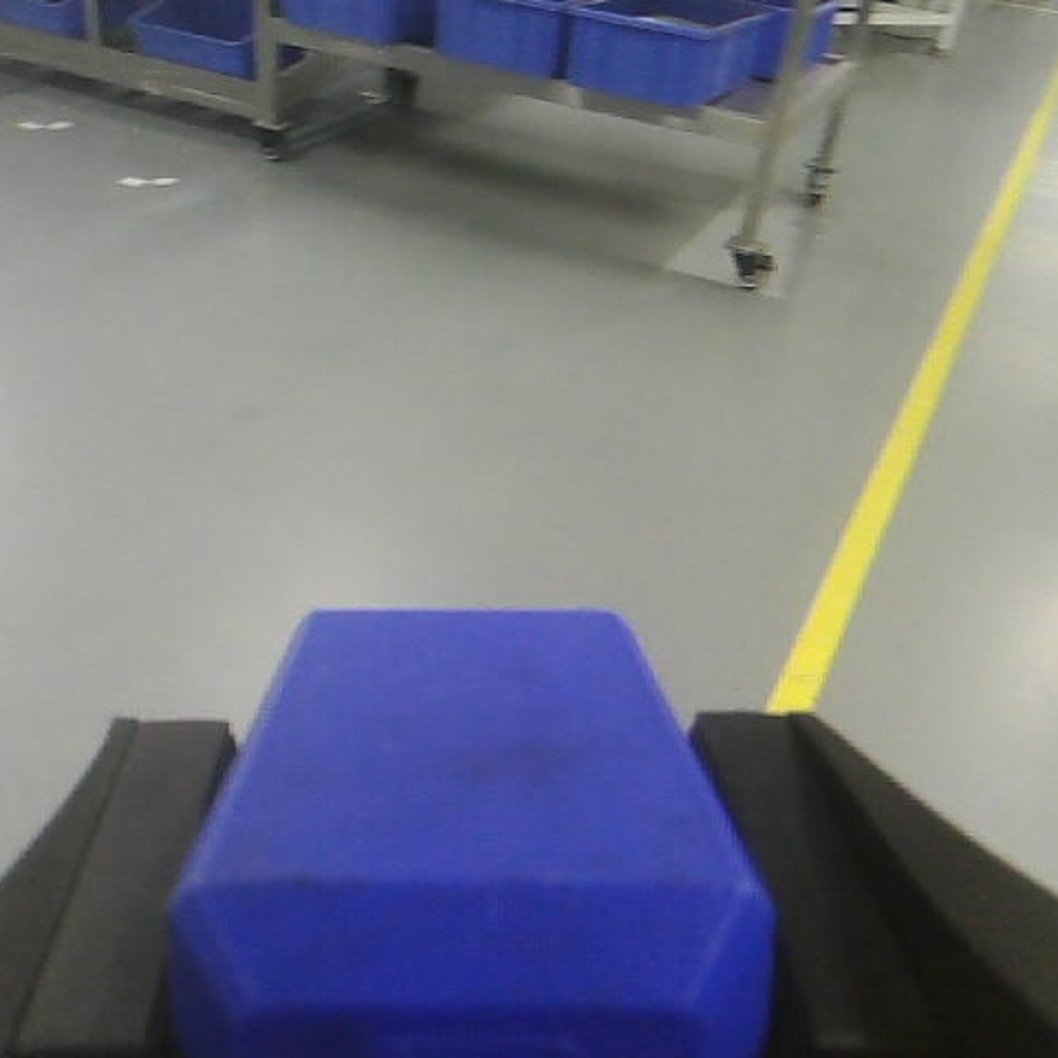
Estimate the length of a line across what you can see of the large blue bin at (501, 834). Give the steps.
True size ≈ 4.1 cm
Opposite edges: (201, 834), (735, 834)
Size in pixels = 735 - 201 = 534 px
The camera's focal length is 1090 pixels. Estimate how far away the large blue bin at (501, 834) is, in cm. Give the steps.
Distance from the camera = focal length × true size / size in pixels = 1090 × 4.1 / 534 = 8.4 cm
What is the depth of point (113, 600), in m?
1.555
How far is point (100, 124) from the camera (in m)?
3.176
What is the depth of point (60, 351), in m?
2.116
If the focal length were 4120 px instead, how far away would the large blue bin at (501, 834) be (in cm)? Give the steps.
Distance from the camera = focal length × true size / size in pixels = 4120 × 4.1 / 534 = 31.6 cm
